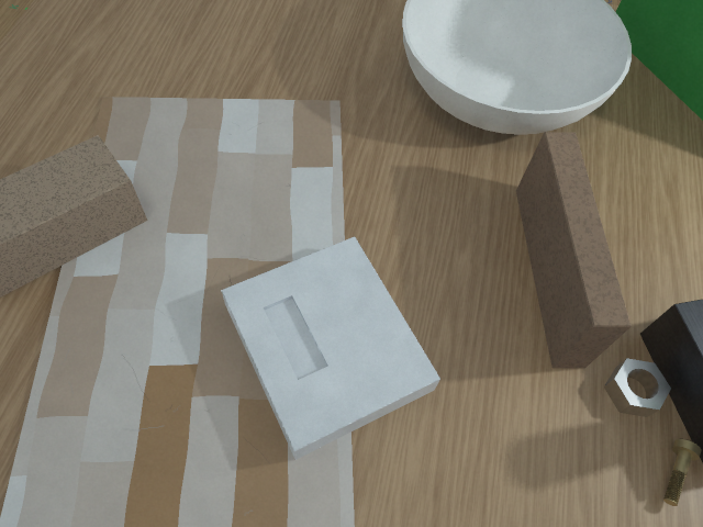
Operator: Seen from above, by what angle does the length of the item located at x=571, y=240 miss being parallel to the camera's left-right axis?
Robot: 89 degrees.
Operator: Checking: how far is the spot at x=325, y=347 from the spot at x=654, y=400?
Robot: 0.214 metres.
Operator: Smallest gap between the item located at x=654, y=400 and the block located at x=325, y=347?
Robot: 0.116 metres.
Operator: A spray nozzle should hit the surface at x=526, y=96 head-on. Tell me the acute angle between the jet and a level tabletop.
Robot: 90 degrees.
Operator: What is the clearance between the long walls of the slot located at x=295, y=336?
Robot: 0.021 metres.
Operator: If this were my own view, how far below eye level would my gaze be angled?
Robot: 59 degrees.
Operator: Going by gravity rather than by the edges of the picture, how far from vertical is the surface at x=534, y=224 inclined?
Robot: 0 degrees.
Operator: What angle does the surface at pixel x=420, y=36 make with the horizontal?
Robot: 55 degrees.
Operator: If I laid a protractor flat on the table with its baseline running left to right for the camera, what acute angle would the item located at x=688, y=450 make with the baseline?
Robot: 59 degrees.
